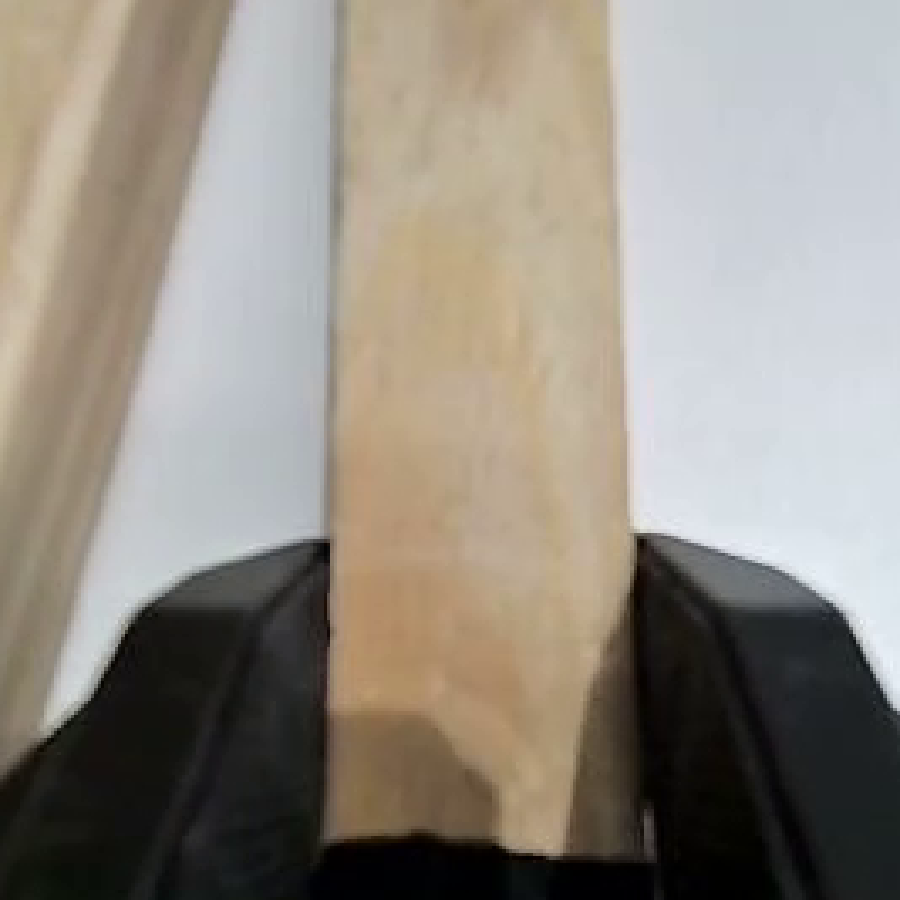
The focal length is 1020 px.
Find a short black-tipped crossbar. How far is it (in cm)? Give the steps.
Pixel: (480, 315)
Endpoints: (330, 455), (626, 441)
Apparent span = sqrt((626 - 330)**2 + (455 - 441)**2) = 296 px
True span ~ 2.7 cm
Distance from the camera = focal length * true span / apparent span = 1020 * 2.7 / 296 = 9.3 cm
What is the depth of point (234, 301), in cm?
10.6
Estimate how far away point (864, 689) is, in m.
0.068
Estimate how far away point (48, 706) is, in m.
0.095
